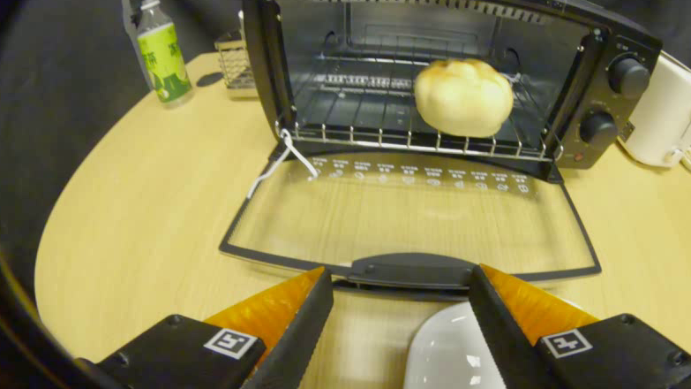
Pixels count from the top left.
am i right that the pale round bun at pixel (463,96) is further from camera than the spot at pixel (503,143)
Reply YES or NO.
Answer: NO
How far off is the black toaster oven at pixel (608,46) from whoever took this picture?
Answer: Estimated at 11 cm.
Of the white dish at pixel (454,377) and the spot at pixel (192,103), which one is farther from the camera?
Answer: The spot at pixel (192,103) is deeper.
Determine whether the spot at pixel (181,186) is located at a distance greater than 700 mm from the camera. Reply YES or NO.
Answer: NO
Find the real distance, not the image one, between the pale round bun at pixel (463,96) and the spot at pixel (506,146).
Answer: The distance is about 8 cm.
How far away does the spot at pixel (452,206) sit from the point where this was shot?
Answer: 23 cm.
